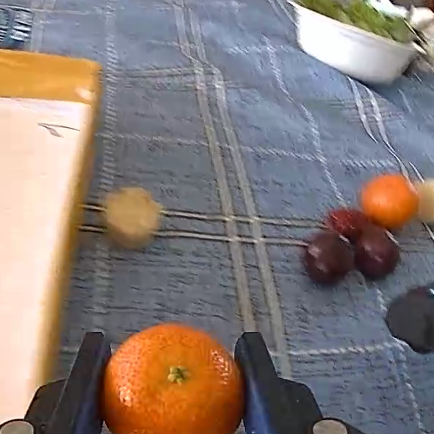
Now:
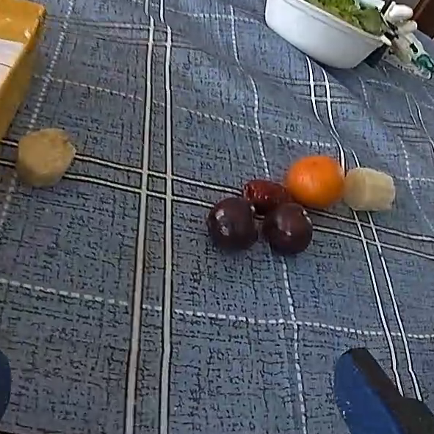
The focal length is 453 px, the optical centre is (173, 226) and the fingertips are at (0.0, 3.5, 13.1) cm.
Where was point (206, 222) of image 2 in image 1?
[301, 260]
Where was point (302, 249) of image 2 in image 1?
[391, 271]
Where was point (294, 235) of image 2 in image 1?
[383, 259]
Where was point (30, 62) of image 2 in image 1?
[95, 121]
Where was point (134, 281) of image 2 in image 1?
[244, 331]
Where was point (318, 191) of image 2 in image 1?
[395, 210]
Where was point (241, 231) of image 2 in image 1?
[335, 263]
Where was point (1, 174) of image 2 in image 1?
[87, 241]
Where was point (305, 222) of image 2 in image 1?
[391, 244]
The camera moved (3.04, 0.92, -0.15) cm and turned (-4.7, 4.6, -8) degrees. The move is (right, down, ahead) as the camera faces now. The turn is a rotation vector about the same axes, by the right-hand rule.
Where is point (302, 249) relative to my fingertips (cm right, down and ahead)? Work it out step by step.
Same point in image 1: (391, 271)
Lens distortion: too large to triangulate
Depth by eye ≈ 25.4 cm
Right of the camera ≈ 7.5 cm
Down from the camera ≈ 1.3 cm
From the fingertips = (right, down, depth) - fingertips = (7.5, 1.3, 25.4) - (0.0, 3.5, 13.1) = (7.5, -2.2, 12.3) cm
Is that point where the fingertips would close? no
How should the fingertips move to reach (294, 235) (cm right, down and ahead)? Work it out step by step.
Same point in image 1: (383, 259)
Lens distortion: too large to triangulate
Depth by eye ≈ 24.9 cm
Right of the camera = (x - centre x) * depth / focal length = (294 - 173) * 24.9 / 453 = 6.7 cm
Down from the camera = (y - centre y) * depth / focal length = (235 - 226) * 24.9 / 453 = 0.5 cm
From the fingertips = (right, down, depth) - fingertips = (6.7, 0.5, 24.9) - (0.0, 3.5, 13.1) = (6.7, -3.0, 11.8) cm
Is that point where the fingertips would close? no
